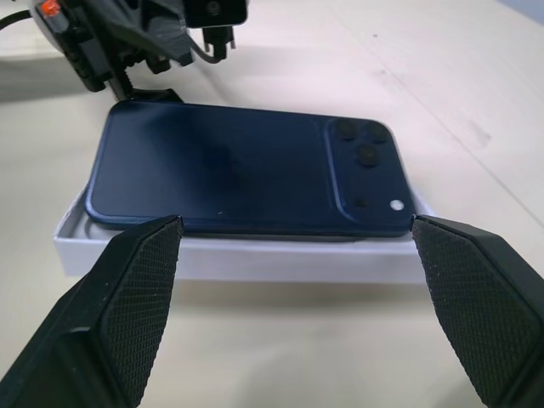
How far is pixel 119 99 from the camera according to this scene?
19.3 centimetres

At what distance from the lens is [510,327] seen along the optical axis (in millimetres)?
61

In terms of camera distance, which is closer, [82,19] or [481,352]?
[481,352]

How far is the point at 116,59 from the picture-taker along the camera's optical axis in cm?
17.5

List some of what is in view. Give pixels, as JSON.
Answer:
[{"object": "white box", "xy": [229, 257]}]

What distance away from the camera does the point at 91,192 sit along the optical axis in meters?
0.130

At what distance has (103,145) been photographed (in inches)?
5.65

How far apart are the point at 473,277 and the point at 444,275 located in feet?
0.039

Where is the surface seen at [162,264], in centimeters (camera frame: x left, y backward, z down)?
(2.6, -8.4, 1.5)

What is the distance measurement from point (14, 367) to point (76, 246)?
0.250ft

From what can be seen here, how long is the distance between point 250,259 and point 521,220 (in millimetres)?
217

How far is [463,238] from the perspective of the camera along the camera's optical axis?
0.076 meters

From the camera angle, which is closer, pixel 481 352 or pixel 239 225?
pixel 481 352

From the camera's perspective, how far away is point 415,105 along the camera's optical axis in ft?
1.061

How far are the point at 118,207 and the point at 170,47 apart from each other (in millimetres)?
84

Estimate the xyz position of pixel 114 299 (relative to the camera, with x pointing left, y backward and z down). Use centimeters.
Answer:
(2.8, -6.0, 1.7)

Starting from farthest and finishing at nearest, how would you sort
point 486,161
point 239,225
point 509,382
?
1. point 486,161
2. point 239,225
3. point 509,382

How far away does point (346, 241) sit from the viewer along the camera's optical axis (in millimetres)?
141
